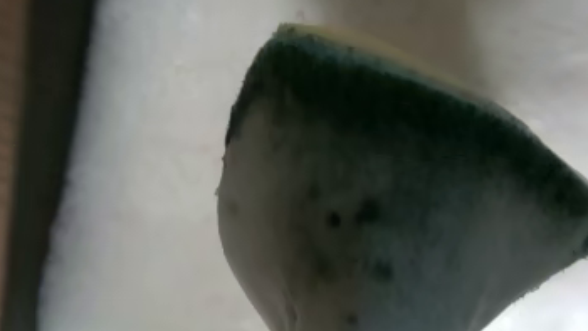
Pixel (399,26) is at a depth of 4.8 inches.
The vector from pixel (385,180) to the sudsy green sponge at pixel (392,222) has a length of 0.2 inches.
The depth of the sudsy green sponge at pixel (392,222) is 2.7 inches.
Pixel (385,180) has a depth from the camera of 2.7 inches.
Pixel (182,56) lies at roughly 5.2 inches from the camera.
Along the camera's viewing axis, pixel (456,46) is 4.8 inches out.
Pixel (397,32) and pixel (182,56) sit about 2.0 inches from each other.
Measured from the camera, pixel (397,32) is 4.8 inches away.
